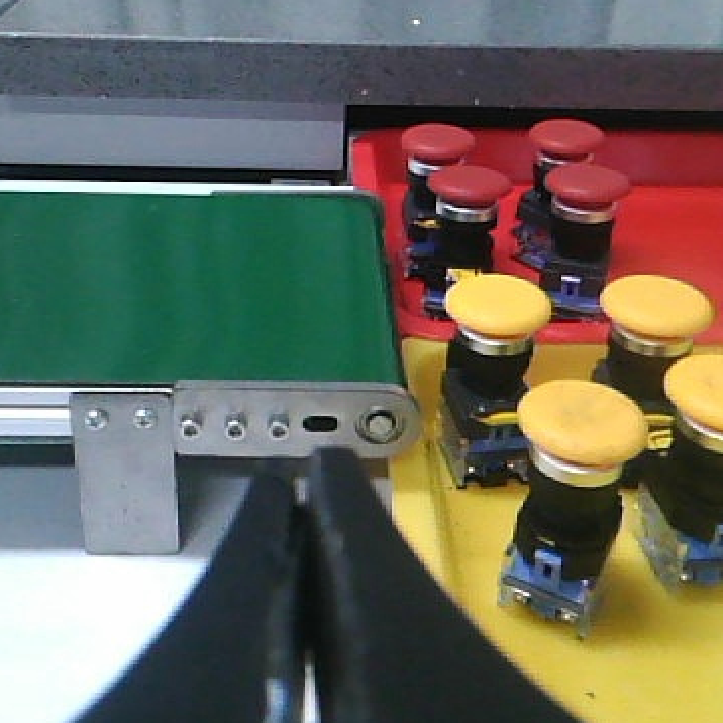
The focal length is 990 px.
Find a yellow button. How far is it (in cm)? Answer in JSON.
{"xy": [580, 423], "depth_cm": 29.7}
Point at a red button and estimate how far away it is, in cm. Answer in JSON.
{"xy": [469, 186], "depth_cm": 44.7}
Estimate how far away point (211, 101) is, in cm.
61.8
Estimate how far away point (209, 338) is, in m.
0.35
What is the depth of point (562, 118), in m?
0.62
